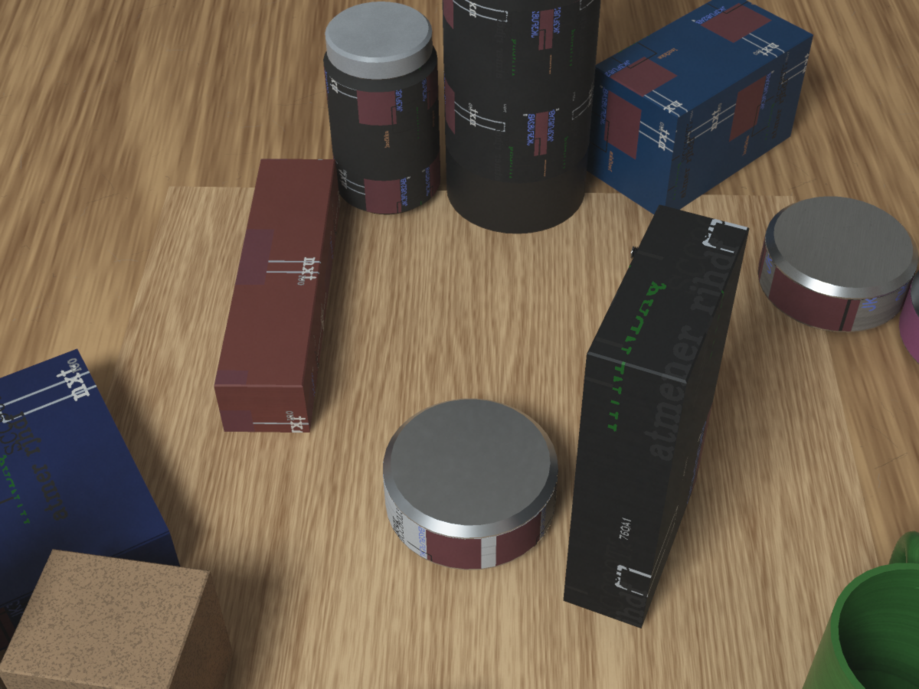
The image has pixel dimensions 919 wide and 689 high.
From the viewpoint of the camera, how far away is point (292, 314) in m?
0.673

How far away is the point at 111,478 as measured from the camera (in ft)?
1.995

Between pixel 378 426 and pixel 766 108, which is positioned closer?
pixel 378 426

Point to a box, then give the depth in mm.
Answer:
[695,102], 730 mm

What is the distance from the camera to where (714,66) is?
0.754 meters

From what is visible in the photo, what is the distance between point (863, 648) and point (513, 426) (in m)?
0.190

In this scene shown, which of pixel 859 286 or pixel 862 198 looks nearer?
pixel 859 286

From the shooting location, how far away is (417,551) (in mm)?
606

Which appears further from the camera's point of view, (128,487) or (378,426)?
(378,426)

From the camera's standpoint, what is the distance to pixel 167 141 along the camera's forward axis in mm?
842

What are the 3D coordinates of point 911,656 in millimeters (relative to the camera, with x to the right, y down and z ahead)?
(196, 135, 547)

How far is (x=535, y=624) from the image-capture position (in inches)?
23.10

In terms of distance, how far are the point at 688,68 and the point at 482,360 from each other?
0.219m

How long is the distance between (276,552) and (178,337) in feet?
0.527

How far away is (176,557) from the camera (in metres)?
0.602

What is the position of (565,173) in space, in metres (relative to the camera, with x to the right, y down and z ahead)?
(0.063, -0.102, 0.750)

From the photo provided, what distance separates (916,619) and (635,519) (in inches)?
4.94

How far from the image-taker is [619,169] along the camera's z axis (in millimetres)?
785
